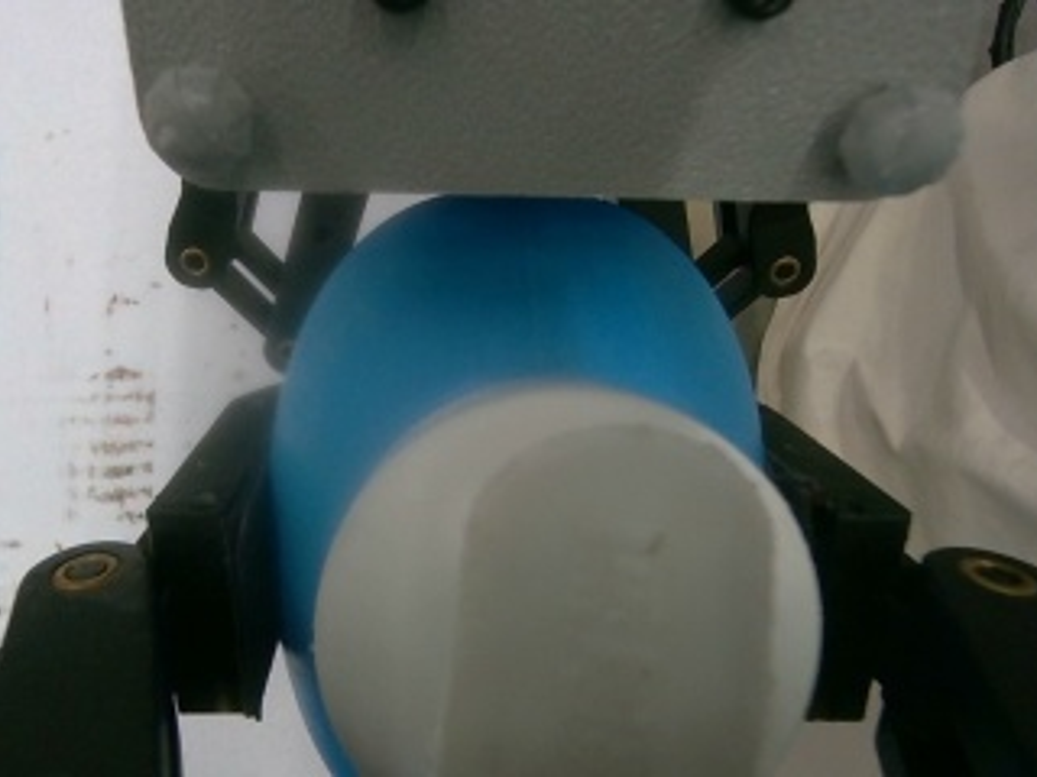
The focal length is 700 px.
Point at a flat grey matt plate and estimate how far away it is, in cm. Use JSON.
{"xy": [549, 89], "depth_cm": 6.2}
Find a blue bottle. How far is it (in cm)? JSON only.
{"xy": [500, 341], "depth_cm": 6.9}
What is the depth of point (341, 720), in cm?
6.2
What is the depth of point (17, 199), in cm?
32.8
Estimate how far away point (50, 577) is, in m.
0.070
